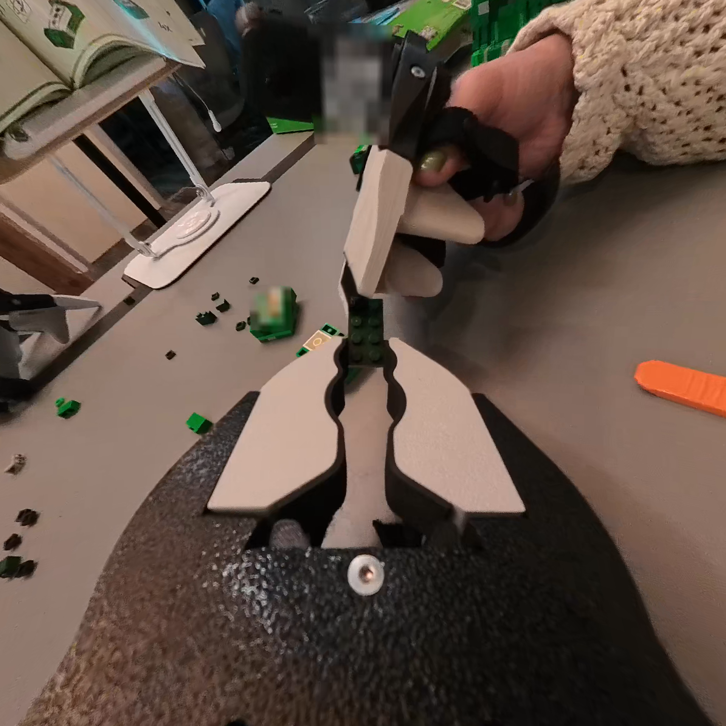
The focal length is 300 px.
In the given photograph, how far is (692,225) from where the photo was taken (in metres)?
0.17

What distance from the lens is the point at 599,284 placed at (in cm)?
17.5

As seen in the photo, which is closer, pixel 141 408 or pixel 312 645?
pixel 312 645

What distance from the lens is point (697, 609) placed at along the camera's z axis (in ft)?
0.32

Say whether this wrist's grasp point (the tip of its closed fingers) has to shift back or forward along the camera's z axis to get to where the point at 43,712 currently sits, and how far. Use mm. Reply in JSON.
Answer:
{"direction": "back", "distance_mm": 104}

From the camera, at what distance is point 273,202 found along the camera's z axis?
1.372 feet

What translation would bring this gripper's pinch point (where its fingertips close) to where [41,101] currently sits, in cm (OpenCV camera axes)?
(-29.8, -23.3, 13.8)

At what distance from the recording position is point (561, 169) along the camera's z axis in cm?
18.0

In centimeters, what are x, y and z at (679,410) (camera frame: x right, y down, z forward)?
(13.4, 2.0, 12.9)

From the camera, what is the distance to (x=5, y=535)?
0.775 ft

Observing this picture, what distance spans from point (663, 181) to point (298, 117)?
9.42 inches

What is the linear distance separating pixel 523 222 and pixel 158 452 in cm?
29.5

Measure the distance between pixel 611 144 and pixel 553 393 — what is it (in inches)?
6.18

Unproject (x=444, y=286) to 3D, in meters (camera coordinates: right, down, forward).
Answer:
(0.059, -0.055, 0.218)

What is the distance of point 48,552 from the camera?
21.2 cm

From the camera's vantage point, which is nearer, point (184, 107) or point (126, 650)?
point (126, 650)

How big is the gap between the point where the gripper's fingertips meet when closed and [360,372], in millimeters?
60

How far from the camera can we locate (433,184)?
0.439 feet

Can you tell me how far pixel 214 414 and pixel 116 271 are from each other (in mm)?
429

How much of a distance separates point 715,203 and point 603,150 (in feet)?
0.23

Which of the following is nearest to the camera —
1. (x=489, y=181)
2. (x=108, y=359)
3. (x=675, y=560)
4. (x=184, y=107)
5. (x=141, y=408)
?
(x=675, y=560)

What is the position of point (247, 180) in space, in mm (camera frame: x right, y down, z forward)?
(-192, -303, 506)

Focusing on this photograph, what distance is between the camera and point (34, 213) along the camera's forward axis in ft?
8.52

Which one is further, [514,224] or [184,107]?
[184,107]

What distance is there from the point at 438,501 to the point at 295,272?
0.902ft

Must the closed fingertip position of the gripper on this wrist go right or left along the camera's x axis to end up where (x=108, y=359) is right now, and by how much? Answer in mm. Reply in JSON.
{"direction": "left", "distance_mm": 283}

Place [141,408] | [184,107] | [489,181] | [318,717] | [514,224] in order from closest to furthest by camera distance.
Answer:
[318,717] → [489,181] → [514,224] → [141,408] → [184,107]
